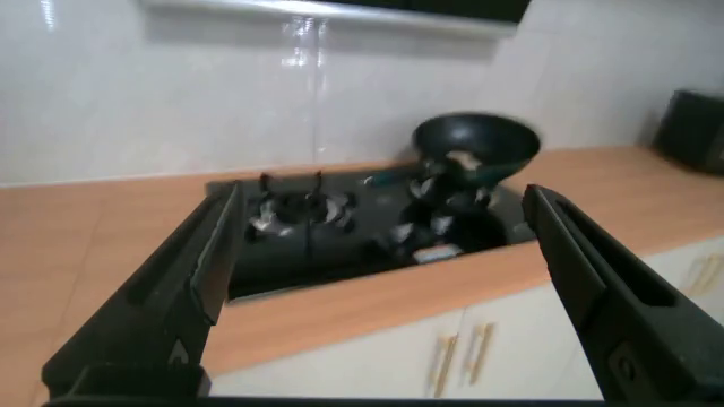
distance camera the surface at (242, 315)
In inches, please.
Approximately 19.2 in.
At what distance from the camera does the surface at (377, 310) appear (inches)?
It's roughly 20.9 in from the lens.
Determine whether the surface at (598, 52) is located at a distance greater than 17 in from the camera. True or false?
True.
Say whether the surface at (485, 312) is located less than 36 in from the camera that shot this. True or false?
True.
Which is nearer to us in this shot, the surface at (510, 308) or the surface at (128, 192)?
the surface at (510, 308)
I want to know how far the surface at (130, 103) is from the camera. In inches, please.
Looks like 30.5 in.
